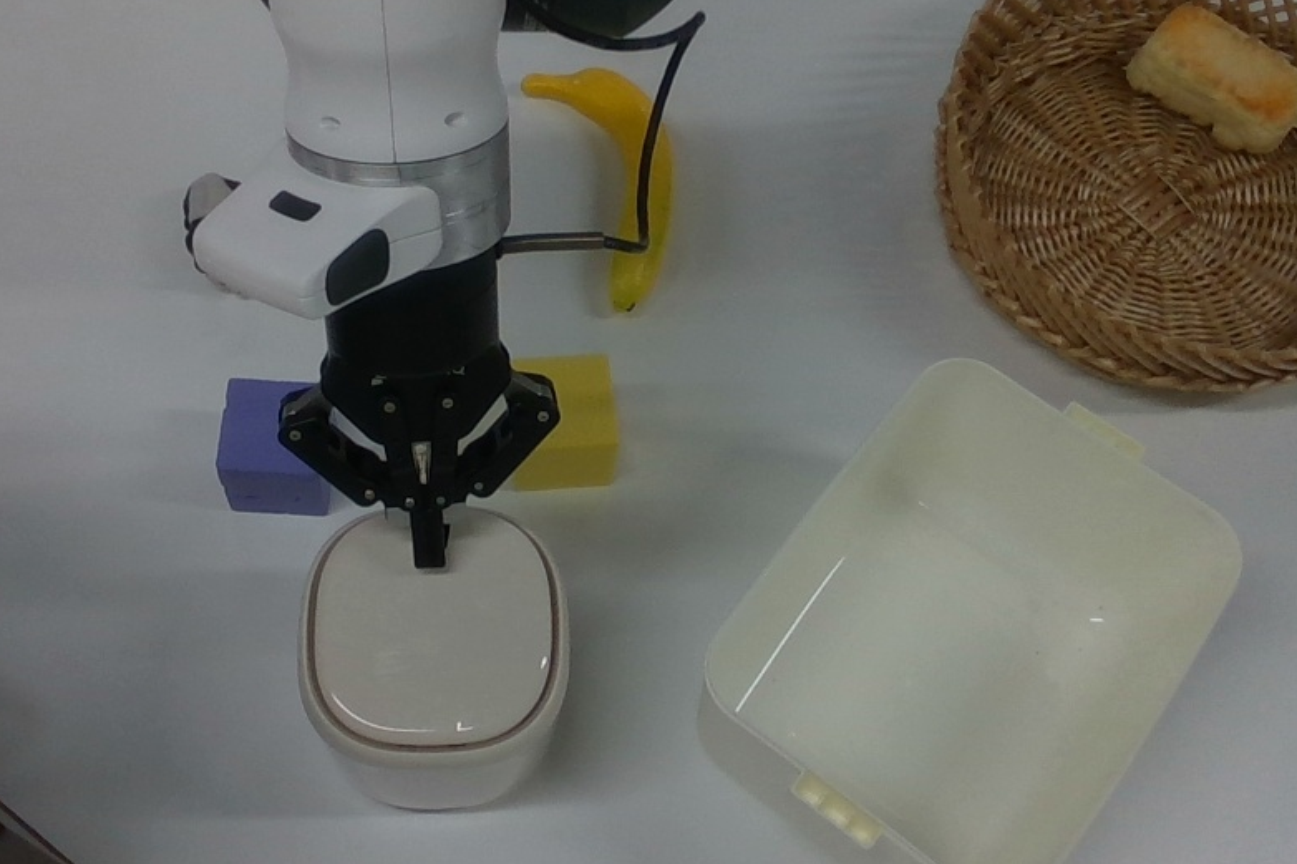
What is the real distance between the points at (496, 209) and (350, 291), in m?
0.073
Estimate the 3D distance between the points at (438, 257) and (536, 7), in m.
0.121
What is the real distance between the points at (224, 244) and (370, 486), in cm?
16.2
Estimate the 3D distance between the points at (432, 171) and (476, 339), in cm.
8.8
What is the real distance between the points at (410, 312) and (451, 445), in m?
0.086
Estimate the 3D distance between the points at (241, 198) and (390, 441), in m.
0.139
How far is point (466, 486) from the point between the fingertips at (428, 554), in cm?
5.5
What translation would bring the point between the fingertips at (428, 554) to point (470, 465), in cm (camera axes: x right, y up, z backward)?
2.1, 4.4, 3.1
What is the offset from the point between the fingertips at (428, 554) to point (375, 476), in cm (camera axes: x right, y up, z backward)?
-2.2, 3.9, 3.7
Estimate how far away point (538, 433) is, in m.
0.664
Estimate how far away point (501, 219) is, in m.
0.589
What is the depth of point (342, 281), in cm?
54.1
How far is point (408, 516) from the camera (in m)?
0.691
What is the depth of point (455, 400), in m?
0.639
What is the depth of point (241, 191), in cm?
56.2
